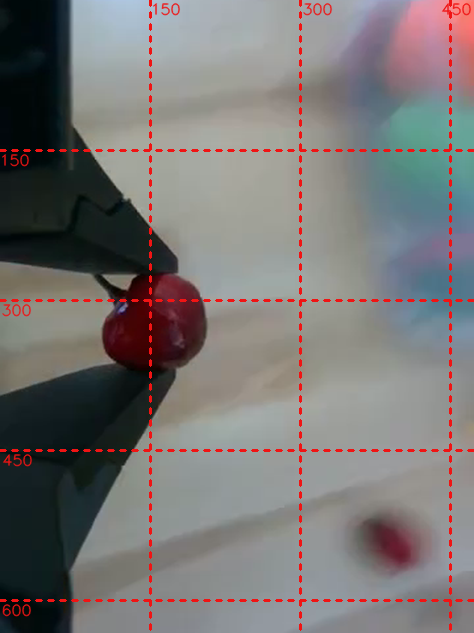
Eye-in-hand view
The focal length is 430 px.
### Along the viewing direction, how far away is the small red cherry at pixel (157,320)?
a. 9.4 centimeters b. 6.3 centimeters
a.

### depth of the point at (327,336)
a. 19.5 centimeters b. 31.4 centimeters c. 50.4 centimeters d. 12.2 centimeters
a.

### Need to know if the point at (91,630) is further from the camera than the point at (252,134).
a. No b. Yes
a.

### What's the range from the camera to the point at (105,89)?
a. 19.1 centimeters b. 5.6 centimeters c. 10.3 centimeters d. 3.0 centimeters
a.

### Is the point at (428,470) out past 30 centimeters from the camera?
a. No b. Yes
a.

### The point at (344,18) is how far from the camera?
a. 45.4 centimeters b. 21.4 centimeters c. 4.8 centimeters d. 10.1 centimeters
b.

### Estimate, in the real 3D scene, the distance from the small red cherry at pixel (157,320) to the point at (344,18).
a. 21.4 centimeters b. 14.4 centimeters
a.

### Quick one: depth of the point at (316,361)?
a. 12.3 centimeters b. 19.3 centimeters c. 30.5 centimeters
b.

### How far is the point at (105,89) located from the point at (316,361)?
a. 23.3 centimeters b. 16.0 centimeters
b.

